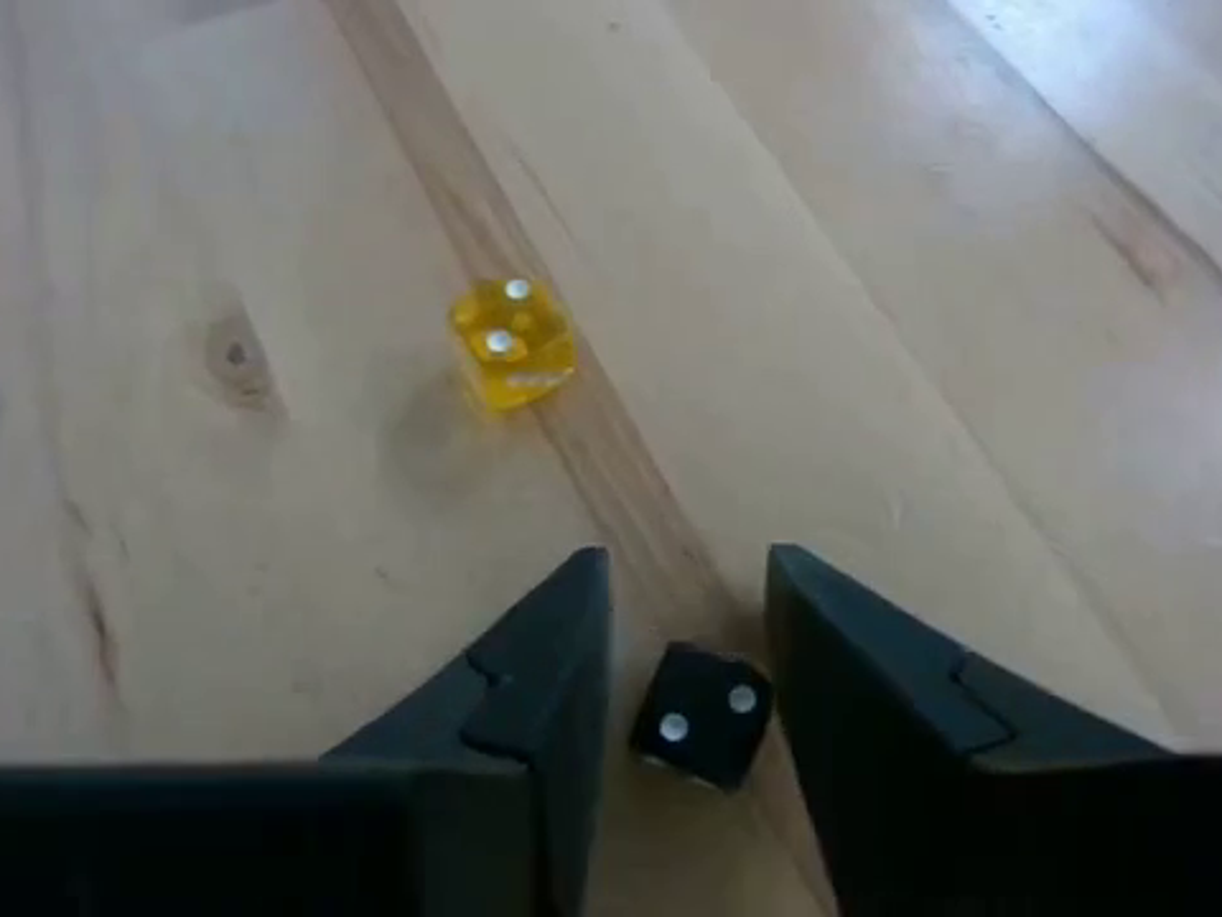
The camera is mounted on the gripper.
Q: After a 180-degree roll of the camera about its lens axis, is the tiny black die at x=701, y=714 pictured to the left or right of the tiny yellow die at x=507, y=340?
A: left
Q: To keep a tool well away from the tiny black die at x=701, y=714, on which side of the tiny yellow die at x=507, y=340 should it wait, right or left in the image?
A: left
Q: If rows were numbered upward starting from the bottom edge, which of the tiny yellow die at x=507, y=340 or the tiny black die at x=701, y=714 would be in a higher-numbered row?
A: the tiny yellow die
